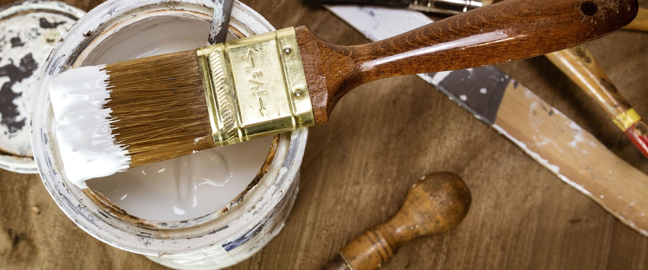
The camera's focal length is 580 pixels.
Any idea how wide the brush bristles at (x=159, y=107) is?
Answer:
approx. 4 cm
